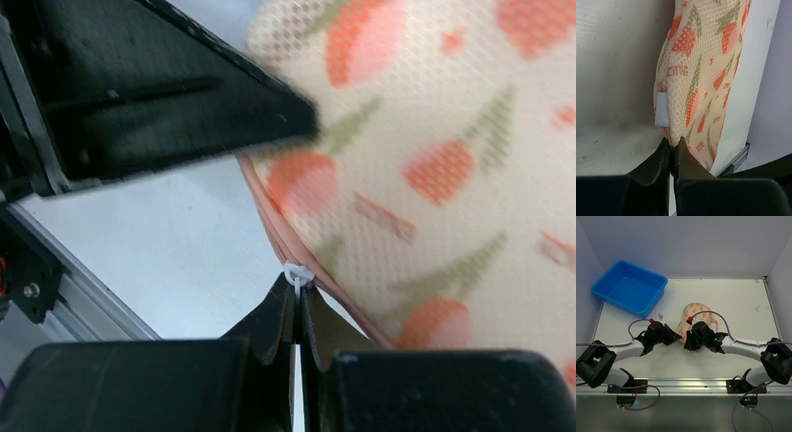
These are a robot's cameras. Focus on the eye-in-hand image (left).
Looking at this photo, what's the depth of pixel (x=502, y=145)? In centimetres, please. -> 11.1
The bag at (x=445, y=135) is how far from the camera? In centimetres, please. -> 11.6
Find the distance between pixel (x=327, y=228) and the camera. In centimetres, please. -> 12.7
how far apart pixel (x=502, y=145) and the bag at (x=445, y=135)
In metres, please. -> 0.017
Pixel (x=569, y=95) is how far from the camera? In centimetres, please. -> 10.5
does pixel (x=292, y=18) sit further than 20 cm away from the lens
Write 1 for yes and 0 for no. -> 0
